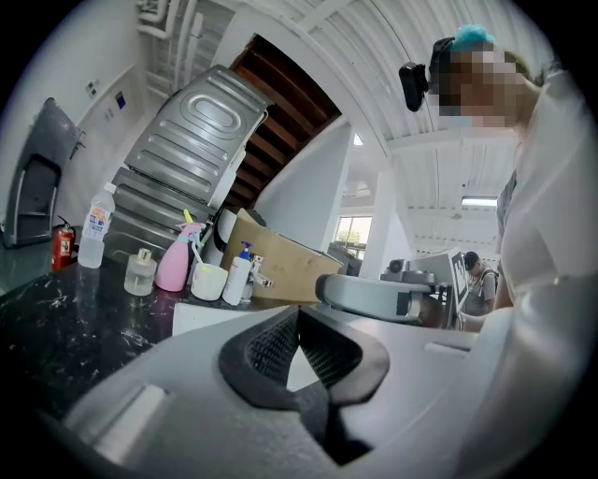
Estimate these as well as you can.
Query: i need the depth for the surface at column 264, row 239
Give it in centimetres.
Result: Around 57.9cm
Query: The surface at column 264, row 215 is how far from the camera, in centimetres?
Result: Around 201.8cm
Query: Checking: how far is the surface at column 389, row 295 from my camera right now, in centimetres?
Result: Around 10.1cm
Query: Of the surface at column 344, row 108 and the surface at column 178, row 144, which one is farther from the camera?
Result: The surface at column 344, row 108
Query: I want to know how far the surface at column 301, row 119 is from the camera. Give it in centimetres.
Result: Around 142.8cm
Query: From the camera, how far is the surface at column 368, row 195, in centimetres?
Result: Around 262.7cm
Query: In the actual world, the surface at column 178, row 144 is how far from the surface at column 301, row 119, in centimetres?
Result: Around 150.6cm
